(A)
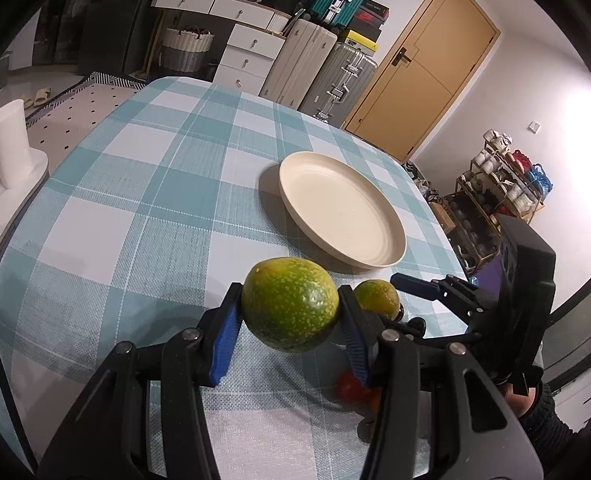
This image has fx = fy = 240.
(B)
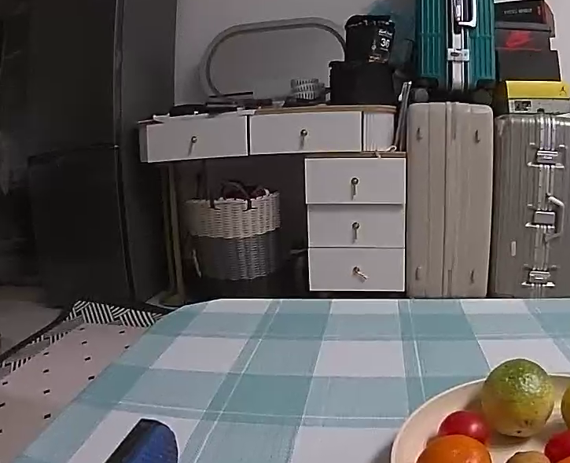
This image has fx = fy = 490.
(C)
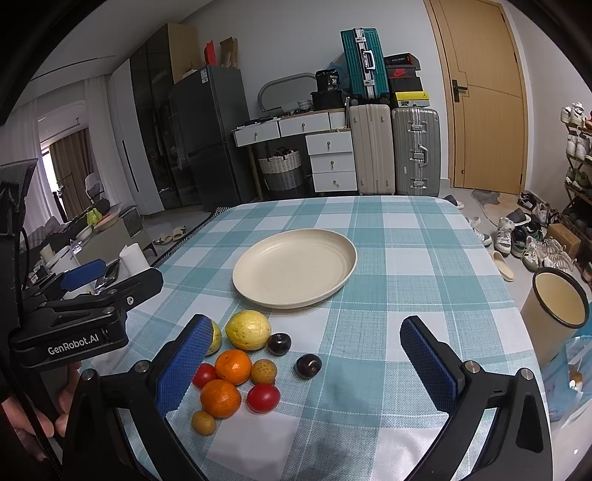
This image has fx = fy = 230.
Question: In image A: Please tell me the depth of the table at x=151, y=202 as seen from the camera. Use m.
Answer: Its depth is about 0.190 m.

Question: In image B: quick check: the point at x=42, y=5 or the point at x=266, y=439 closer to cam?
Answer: I'd say the point at x=266, y=439.

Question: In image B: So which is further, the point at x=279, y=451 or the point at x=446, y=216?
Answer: The point at x=446, y=216 is further away.

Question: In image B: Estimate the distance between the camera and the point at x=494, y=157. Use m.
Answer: Its depth is about 1.518 m.

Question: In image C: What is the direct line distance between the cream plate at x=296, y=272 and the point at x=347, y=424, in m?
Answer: Somewhere around 0.243 m.

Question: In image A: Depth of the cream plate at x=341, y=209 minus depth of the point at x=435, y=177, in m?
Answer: -1.778 m, approximately.

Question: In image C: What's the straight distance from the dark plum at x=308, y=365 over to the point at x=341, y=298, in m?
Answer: About 0.118 m apart.

